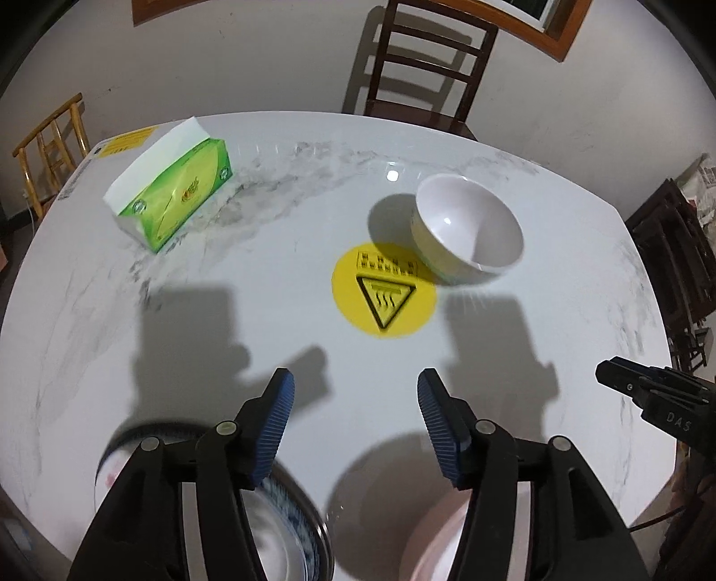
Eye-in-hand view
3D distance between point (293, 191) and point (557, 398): 15 inches
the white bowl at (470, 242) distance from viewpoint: 11 inches
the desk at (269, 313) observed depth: 9 inches
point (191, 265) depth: 9 inches
